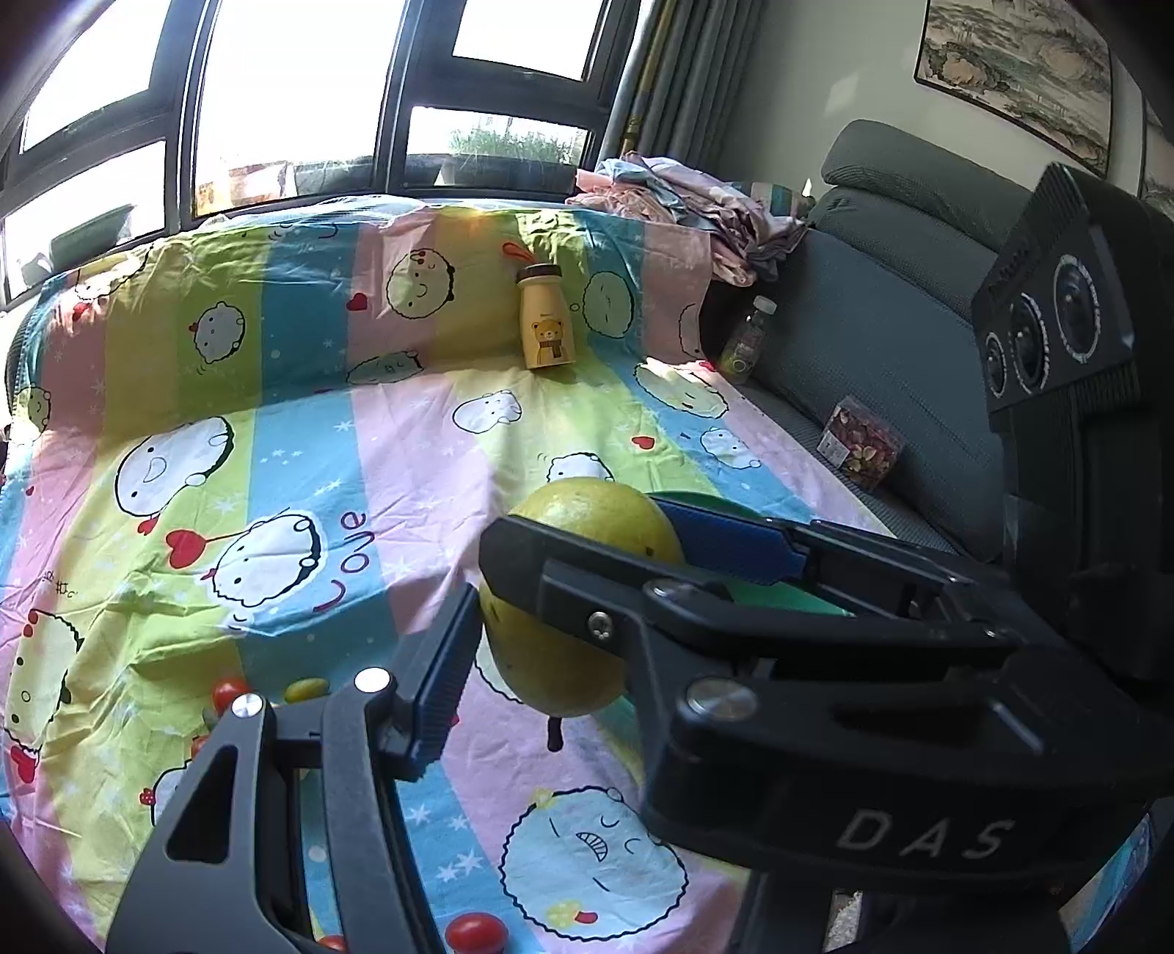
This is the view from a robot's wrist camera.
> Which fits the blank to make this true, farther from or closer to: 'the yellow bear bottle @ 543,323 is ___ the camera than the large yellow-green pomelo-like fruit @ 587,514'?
farther from
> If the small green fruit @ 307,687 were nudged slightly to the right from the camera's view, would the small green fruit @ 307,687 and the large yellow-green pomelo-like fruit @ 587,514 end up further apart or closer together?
closer together
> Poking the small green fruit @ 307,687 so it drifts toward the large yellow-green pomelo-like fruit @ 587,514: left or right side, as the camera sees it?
left
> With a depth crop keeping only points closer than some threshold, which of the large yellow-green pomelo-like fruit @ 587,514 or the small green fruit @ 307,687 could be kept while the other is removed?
the large yellow-green pomelo-like fruit
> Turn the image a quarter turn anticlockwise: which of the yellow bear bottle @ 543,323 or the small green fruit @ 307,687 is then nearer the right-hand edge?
the small green fruit
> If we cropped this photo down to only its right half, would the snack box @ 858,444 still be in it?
yes
